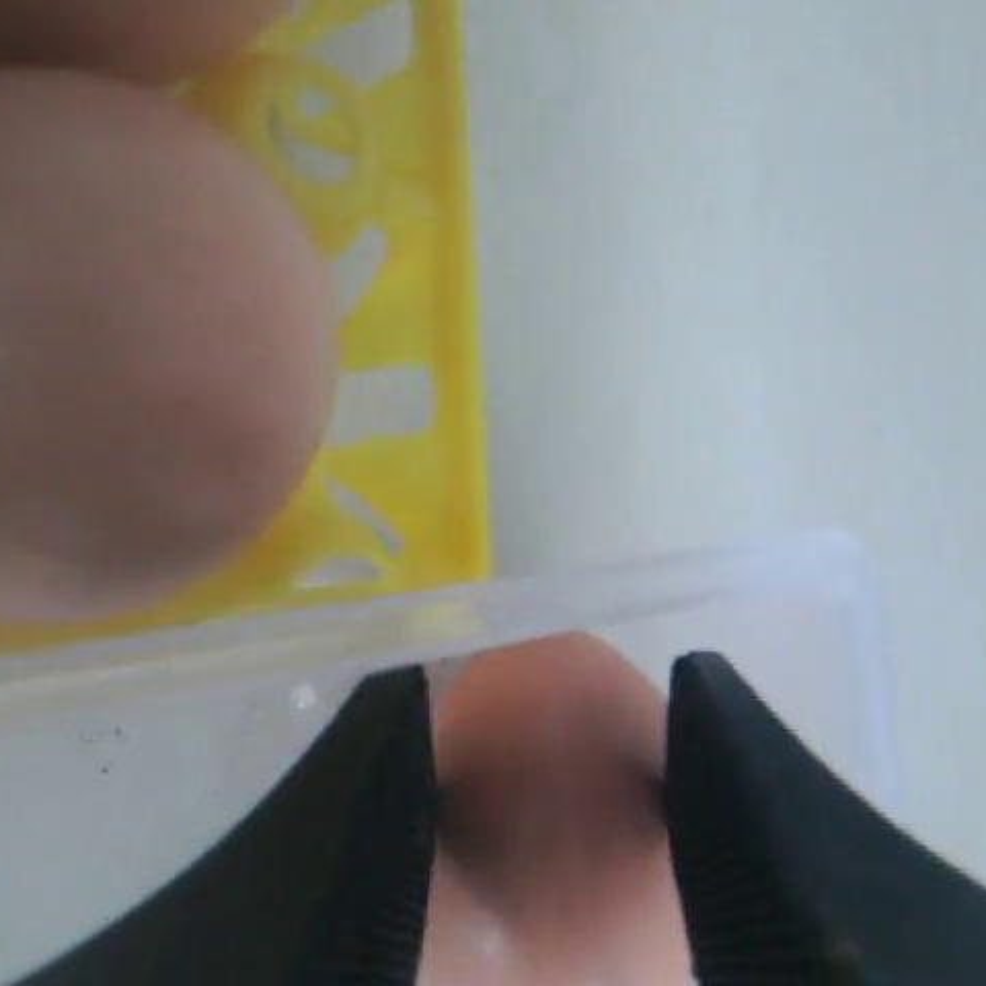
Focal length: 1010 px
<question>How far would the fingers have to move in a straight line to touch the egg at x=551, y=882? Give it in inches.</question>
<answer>Approximately 0.8in.</answer>
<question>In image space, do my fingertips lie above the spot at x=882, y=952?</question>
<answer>Yes.</answer>
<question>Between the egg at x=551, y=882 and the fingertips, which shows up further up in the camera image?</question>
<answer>The fingertips.</answer>
